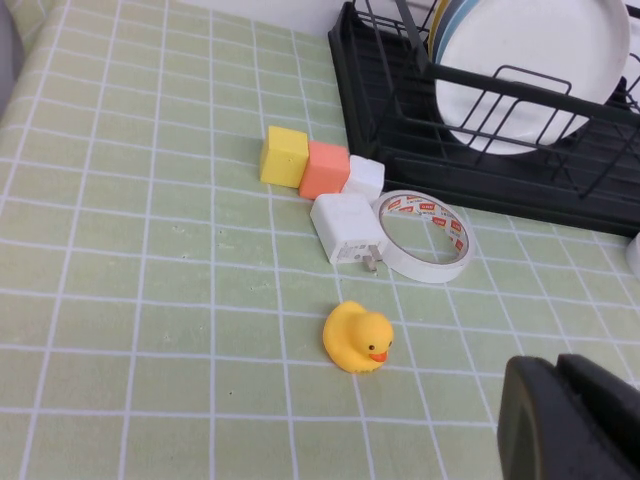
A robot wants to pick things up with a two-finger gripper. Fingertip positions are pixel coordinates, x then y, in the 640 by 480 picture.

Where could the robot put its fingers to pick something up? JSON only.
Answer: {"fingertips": [[316, 299], [388, 393]]}

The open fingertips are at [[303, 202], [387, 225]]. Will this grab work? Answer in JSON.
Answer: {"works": true}

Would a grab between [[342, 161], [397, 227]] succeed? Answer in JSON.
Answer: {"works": false, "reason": "blocked"}

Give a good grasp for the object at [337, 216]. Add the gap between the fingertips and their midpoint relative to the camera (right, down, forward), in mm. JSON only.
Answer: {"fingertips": [[304, 202], [390, 221]], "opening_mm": 77, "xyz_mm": [27, -31, 509]}

